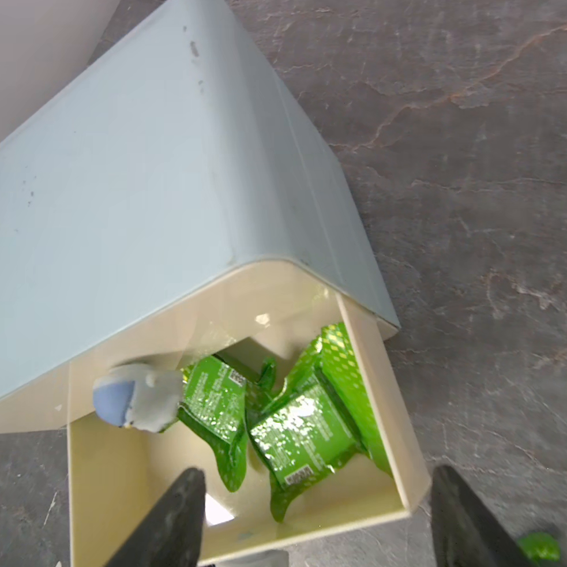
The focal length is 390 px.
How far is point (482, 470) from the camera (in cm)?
21.4
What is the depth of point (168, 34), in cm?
16.0
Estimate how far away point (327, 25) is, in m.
0.358
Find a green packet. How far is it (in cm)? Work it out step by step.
Pixel: (304, 436)
Endpoints: (268, 409), (326, 476)
Apparent size = √((326 − 268)² + (476 − 409)²) = 89 px
Physical size ≈ 3.9 cm
Depth = focal length × physical size / apparent size = 390 × 3.9 / 89 = 17.1 cm
